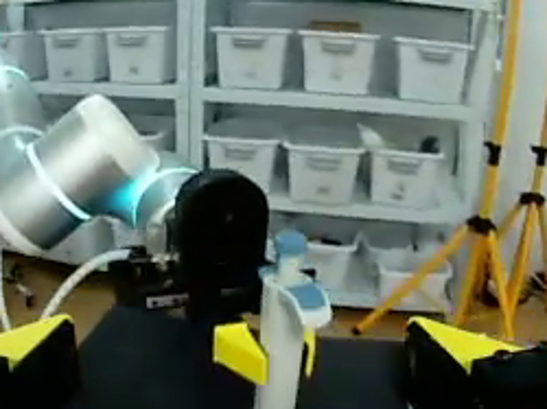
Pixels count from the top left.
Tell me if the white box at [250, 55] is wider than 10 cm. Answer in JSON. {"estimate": true}
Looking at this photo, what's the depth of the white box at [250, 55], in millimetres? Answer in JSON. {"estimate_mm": 1692}
